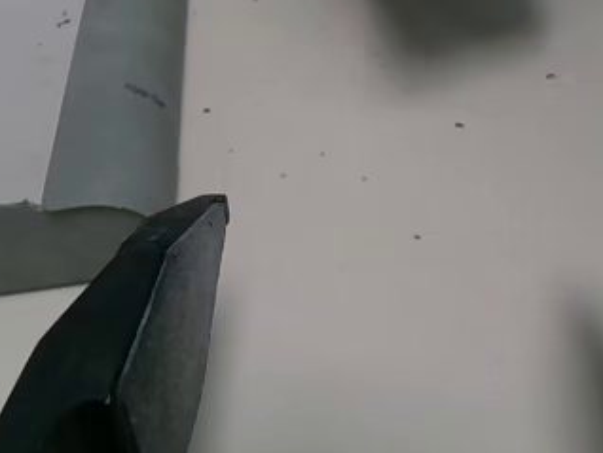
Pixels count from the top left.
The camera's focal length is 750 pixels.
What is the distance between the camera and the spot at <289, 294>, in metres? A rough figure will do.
0.16

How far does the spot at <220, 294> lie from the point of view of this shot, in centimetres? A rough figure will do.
16

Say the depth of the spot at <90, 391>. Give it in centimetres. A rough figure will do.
8

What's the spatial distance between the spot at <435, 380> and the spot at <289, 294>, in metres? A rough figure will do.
0.04

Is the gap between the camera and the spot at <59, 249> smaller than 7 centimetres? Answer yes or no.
No

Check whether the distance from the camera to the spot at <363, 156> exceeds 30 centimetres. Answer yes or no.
No

